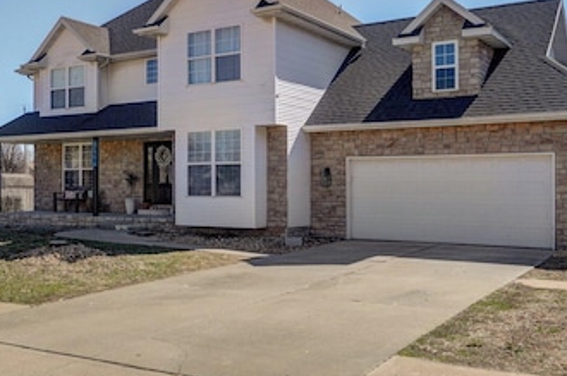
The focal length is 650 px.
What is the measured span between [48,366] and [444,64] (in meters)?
13.5

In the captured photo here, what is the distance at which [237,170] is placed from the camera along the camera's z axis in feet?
57.8

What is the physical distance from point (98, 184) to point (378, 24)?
11001 mm

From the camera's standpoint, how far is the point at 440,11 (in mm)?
17134

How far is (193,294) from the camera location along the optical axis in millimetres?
10186

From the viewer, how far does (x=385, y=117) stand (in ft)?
56.3

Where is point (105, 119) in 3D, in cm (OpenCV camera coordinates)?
(-592, -229, 2116)

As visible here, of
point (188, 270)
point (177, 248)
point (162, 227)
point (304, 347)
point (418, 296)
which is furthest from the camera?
point (162, 227)

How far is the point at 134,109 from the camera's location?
70.0ft

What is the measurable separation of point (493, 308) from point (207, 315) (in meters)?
3.82

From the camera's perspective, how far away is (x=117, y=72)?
22570 mm

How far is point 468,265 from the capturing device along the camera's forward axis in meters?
13.1

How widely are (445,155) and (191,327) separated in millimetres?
10295

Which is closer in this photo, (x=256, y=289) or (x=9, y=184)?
(x=256, y=289)

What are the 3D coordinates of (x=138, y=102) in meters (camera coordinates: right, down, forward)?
(-5.00, -2.95, 21.92)

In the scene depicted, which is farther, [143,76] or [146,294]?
[143,76]

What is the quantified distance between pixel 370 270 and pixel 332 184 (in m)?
5.95

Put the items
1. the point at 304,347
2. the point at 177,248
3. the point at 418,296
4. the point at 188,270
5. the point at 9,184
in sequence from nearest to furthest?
the point at 304,347, the point at 418,296, the point at 188,270, the point at 177,248, the point at 9,184

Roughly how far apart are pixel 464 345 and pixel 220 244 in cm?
1011

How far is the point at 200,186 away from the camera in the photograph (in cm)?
1824

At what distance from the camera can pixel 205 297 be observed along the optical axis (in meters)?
9.90

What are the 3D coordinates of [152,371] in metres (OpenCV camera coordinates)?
(-1.27, 1.77, 6.20)

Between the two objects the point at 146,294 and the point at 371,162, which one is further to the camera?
the point at 371,162
